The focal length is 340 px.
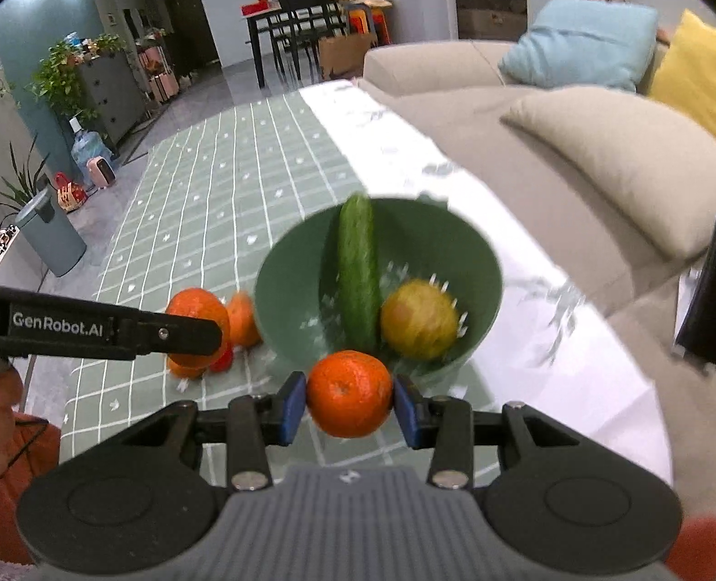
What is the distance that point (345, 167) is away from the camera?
20.74 inches

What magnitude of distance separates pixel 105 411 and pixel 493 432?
39.3 cm

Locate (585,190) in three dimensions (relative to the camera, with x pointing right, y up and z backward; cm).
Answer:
(34.0, 15.2, -41.4)

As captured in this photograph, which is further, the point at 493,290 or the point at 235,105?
the point at 235,105

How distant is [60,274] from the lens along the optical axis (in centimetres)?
122.0

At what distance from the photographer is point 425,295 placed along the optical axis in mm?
261

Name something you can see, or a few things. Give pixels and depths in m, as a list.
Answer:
- yellow-green apple (419, 320): 0.252 m
- cucumber (358, 277): 0.288 m

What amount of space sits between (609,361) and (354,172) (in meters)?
0.437

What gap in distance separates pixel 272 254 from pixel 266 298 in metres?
0.043

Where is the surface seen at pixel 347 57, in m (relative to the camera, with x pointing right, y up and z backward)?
(-0.070, 1.737, -2.117)

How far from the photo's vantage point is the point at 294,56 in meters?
2.597

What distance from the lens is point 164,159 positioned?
28.66 inches

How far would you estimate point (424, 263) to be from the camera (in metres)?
0.341

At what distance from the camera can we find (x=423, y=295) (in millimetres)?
262

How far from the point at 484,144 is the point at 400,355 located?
0.428 metres

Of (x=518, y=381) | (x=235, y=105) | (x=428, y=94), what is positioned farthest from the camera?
(x=235, y=105)

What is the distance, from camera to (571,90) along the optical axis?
0.477 m

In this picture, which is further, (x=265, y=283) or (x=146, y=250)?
(x=146, y=250)
